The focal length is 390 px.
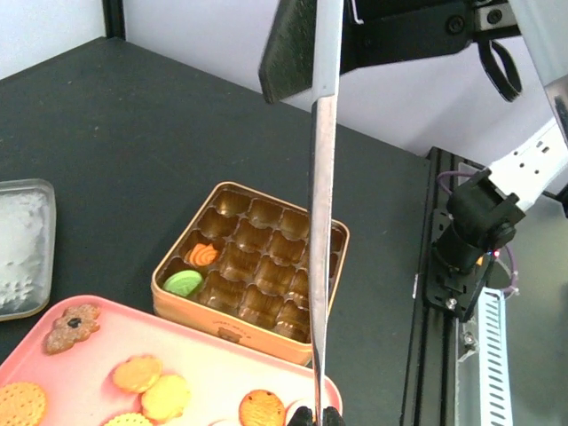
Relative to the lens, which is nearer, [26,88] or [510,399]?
[510,399]

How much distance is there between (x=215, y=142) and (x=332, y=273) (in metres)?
0.318

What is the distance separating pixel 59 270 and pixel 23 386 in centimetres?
13.0

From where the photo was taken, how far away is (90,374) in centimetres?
36.8

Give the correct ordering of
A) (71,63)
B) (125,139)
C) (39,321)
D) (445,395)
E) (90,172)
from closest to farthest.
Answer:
(39,321)
(445,395)
(90,172)
(125,139)
(71,63)

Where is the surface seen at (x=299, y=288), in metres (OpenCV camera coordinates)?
(0.018, 0.085, 0.434)

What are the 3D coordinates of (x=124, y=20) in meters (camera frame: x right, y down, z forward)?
(-0.340, -0.412, 0.857)

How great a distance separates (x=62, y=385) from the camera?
358mm

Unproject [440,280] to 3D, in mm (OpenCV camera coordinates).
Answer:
(218, 93, 518)

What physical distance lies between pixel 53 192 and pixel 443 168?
2.132ft

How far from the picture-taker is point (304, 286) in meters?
0.435

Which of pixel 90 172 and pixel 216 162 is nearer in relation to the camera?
pixel 90 172

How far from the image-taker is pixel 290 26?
0.133m

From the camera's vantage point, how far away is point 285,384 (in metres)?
0.393

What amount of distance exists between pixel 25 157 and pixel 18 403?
0.336 metres

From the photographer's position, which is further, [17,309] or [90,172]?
[90,172]

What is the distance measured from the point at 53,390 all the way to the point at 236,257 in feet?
0.670

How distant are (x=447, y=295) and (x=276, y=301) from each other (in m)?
0.247

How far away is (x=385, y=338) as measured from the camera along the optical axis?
45.4cm

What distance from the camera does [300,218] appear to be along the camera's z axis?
1.647 feet

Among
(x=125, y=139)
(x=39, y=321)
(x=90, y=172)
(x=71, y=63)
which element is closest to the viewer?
(x=39, y=321)

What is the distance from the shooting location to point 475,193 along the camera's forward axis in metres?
0.462

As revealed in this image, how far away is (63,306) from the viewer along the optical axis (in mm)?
401
